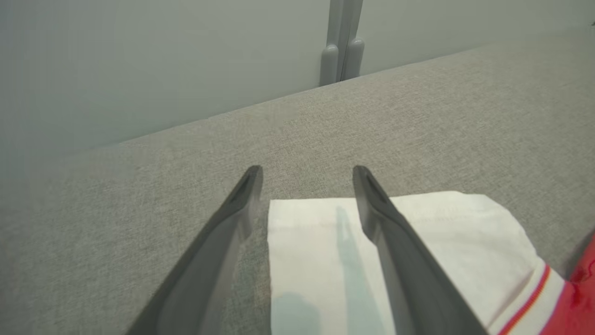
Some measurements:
Prompt: please estimate depth for the wall located at (139, 60)
Response: It's about 38.0 cm away.

Prompt: I'm trying to tell which is farther from the camera, the spot at pixel (439, 94) or the spot at pixel (368, 263).
Response: The spot at pixel (439, 94) is further away.

Prompt: whether the spot at pixel (506, 27) is farther from the viewer than the spot at pixel (429, 186)
Response: yes

Prompt: Which of the spot at pixel (297, 27) and the spot at pixel (530, 226) is at the front, depth-wise?
Response: Should be the spot at pixel (530, 226).

Prompt: How far is the spot at pixel (520, 91) from where the picture was taken?
Response: That's 20.6 cm.

